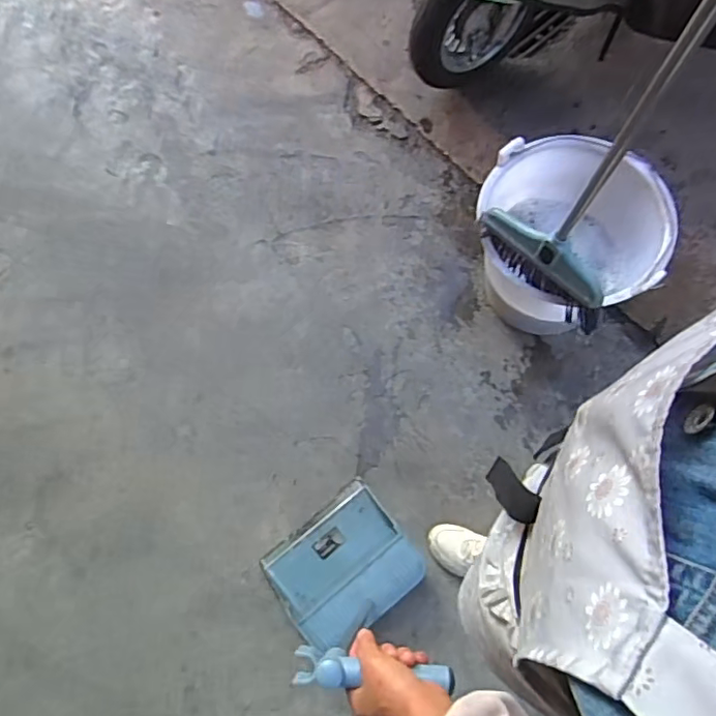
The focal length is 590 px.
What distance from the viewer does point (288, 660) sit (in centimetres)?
122.0

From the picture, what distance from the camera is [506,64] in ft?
5.140

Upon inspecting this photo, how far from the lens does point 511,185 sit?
1309mm

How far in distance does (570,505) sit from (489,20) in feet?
4.695

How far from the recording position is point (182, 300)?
4.854 feet

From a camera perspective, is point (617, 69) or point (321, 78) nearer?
point (617, 69)

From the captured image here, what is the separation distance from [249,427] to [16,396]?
1.872 feet

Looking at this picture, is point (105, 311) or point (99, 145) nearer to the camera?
point (105, 311)

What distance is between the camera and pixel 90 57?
1711mm

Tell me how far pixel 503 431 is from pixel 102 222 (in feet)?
3.805

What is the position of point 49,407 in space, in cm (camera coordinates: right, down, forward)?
(-73.2, 11.7, 140.0)

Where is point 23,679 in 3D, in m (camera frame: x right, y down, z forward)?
(-0.689, 0.662, 1.216)

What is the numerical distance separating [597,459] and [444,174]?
1351 millimetres

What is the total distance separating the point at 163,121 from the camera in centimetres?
165.1

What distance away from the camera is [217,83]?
166.8 cm

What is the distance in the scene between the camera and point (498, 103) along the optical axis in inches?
61.09

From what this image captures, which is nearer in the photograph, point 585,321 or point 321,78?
point 585,321

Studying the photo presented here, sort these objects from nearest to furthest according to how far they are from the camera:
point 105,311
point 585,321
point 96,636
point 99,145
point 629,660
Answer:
point 629,660 < point 585,321 < point 96,636 < point 105,311 < point 99,145

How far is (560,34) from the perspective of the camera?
1617 millimetres

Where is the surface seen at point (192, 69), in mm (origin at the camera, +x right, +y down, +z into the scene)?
(-471, -823, 1686)

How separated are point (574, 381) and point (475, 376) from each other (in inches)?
8.81

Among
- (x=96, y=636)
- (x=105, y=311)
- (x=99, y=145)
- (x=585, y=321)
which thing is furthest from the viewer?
(x=99, y=145)

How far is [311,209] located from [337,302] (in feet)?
0.926
